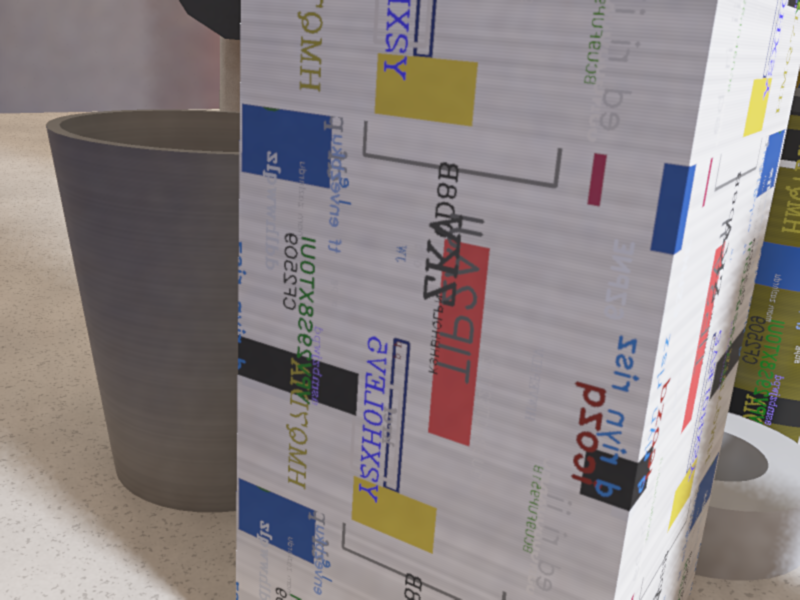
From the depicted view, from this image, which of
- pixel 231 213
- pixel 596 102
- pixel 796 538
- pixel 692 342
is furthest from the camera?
pixel 796 538

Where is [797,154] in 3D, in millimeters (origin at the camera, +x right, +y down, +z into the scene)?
(111, -41, 237)

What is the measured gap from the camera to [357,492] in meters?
0.145

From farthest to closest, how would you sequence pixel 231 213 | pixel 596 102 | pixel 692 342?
pixel 231 213
pixel 692 342
pixel 596 102

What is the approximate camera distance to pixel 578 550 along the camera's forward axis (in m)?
0.124

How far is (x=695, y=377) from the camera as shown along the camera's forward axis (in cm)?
13.9

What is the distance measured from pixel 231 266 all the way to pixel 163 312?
0.065ft

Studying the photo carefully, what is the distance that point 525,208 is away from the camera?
0.381 feet

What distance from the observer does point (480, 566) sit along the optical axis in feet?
0.441

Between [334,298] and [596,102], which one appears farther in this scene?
[334,298]

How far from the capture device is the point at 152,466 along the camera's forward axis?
0.213 meters

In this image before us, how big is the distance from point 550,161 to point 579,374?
0.097ft

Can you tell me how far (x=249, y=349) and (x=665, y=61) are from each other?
0.085 metres

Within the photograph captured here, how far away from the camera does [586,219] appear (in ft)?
0.367

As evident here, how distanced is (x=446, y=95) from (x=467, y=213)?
0.017 meters

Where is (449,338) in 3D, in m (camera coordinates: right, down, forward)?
(0.007, 0.006, 0.128)

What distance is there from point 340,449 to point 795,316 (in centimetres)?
16.4

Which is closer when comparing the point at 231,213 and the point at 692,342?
the point at 692,342

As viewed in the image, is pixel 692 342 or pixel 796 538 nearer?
pixel 692 342

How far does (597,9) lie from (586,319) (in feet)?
0.131

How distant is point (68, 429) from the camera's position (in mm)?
253

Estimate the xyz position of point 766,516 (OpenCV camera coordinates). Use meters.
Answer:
(0.086, 0.051, 0.199)

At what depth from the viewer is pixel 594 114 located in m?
0.108
